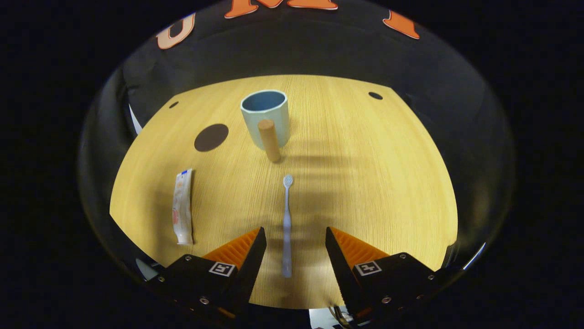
Who's farther from the camera here, the point at 327,178 or the point at 293,137? The more distant is the point at 293,137.
At what distance from the camera does the point at 351,160 appear? (Unit: metres) Roughly 0.251 meters.
Q: distance between the point at 233,63 and the point at 249,228? (Unit: metres) 0.609 meters
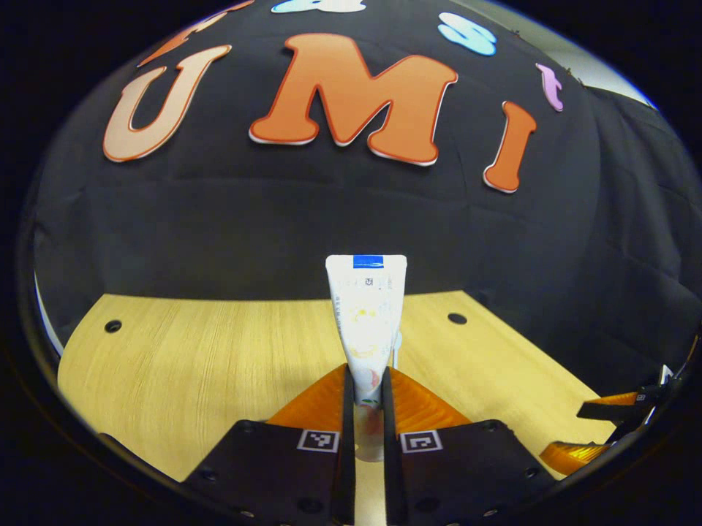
Who's farther from the camera here, the point at 438,234 or the point at 336,349? The more distant is the point at 438,234.
At what distance from the camera does the point at 272,118 appear? (Unit: metres) Roughly 0.373 meters.
Q: distance between the point at 505,128 and the point at 526,286? (Unit: metres) 0.891 meters
